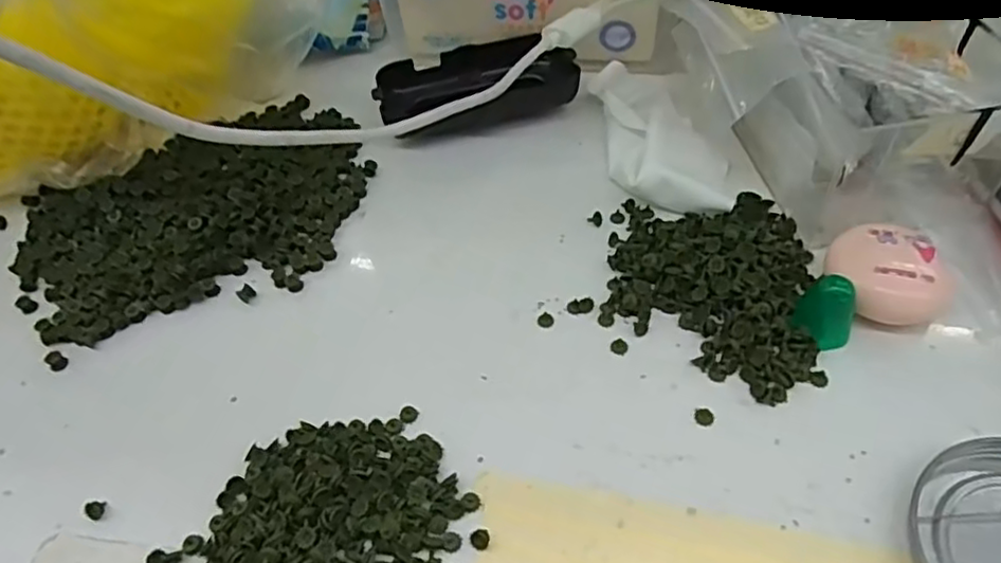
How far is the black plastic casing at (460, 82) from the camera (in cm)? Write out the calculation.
Edges: (378, 108), (578, 64)
Physical size ~ 11.7 cm
Size in the image = sqrt((578 - 378)**2 + (108 - 64)**2) = 205 px
Focal length ~ 690 px
Distance = focal length * physical size / size in the image = 690 * 11.7 / 205 = 39.4 cm
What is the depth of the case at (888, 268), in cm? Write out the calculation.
Edges: (823, 273), (949, 273)
Physical size ~ 5.3 cm
Size in the image = 949 - 823 = 126 px
Distance = focal length * physical size / size in the image = 690 * 5.3 / 126 = 29.0 cm
